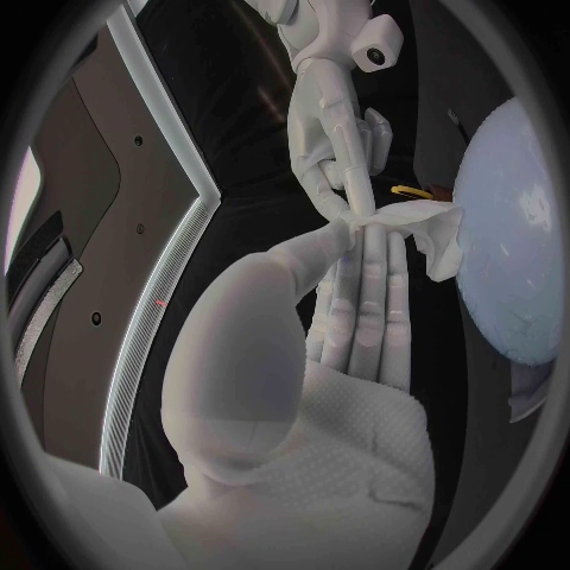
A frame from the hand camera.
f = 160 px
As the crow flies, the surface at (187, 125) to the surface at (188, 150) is twenty centimetres.
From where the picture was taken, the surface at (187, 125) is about one hundred one centimetres away.
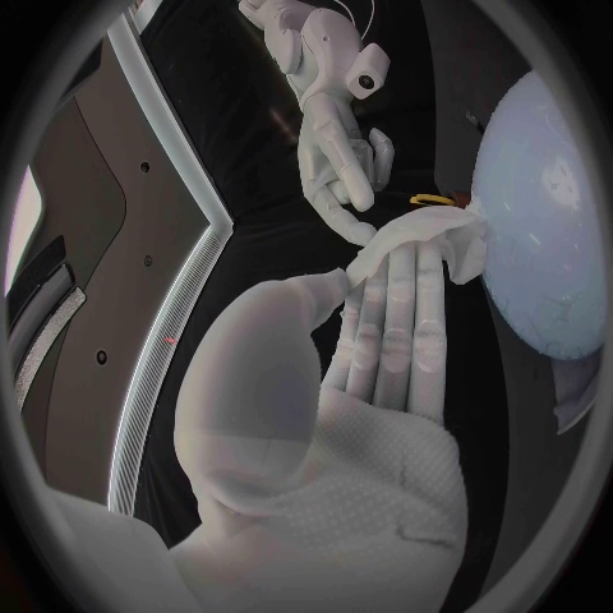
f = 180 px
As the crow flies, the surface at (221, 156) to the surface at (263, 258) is eighty-two centimetres.
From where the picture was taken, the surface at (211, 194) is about one hundred thirty-one centimetres away.
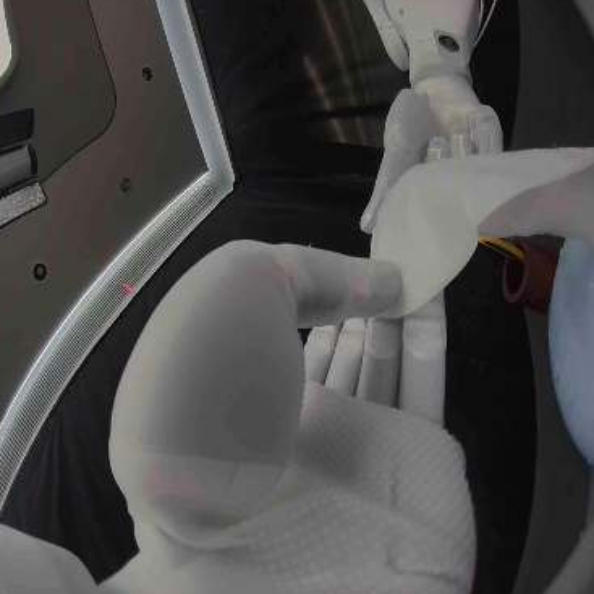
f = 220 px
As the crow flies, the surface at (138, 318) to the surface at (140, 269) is twenty-seven centimetres.
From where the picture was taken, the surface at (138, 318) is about one hundred two centimetres away.
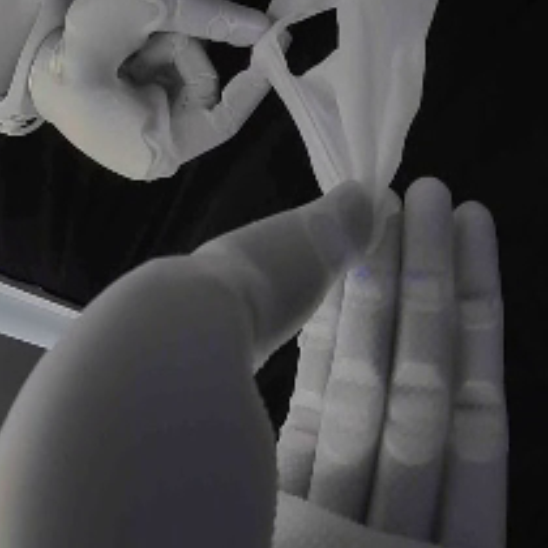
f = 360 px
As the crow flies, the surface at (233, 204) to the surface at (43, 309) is one hundred one centimetres.
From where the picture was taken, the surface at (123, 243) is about one hundred forty-one centimetres away.
